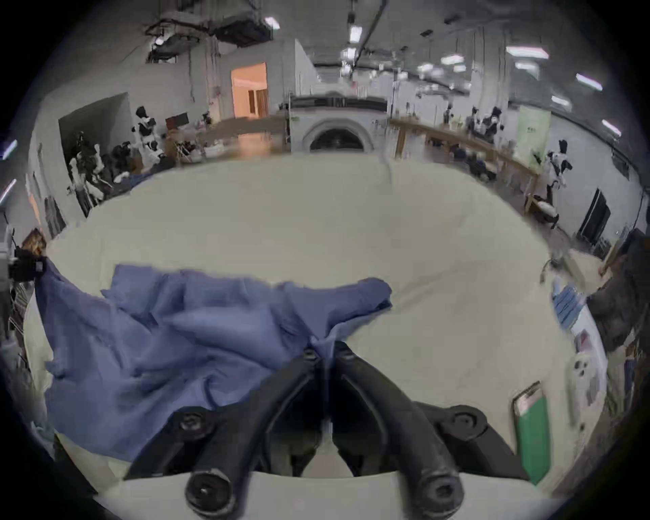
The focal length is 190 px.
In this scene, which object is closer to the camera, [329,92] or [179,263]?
[179,263]

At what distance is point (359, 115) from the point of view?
0.91m

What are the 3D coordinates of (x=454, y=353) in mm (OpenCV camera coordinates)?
(145, 104, 166)

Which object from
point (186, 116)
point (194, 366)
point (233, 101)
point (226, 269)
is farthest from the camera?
point (233, 101)

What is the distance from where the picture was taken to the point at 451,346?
17.3 centimetres

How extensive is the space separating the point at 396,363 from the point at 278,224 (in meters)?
0.28

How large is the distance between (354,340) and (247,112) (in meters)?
6.74

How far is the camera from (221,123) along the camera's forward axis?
102.5 centimetres

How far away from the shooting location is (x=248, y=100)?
4182 millimetres

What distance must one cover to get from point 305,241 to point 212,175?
541 mm

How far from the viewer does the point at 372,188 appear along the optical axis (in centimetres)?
44.0

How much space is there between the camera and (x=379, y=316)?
198 mm

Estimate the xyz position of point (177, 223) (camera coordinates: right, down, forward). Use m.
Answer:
(-0.323, -0.080, 0.338)

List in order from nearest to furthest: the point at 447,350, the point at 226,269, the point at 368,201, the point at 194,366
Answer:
the point at 194,366 < the point at 447,350 < the point at 226,269 < the point at 368,201

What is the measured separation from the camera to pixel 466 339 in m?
0.18

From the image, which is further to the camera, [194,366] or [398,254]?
[398,254]

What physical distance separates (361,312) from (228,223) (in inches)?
11.33

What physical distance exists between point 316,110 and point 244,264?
1086 mm

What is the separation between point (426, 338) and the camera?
0.600ft

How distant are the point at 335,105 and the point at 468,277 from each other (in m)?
1.12

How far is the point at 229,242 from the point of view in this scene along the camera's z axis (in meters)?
0.29

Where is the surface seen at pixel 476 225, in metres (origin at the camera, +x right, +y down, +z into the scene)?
(0.352, -0.081, 0.353)
